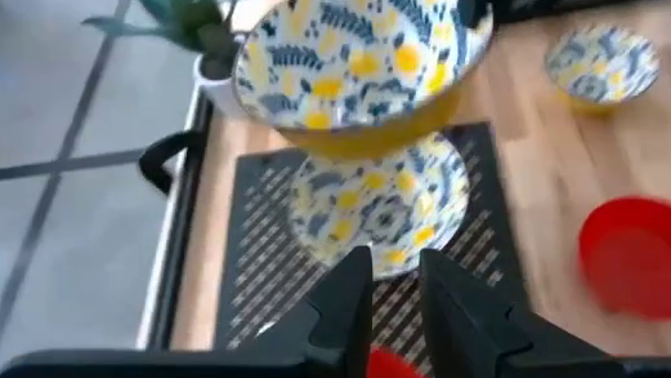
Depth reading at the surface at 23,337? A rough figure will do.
about 1.6 metres

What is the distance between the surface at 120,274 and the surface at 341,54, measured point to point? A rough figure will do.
about 1.6 metres

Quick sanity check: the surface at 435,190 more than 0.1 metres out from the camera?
yes

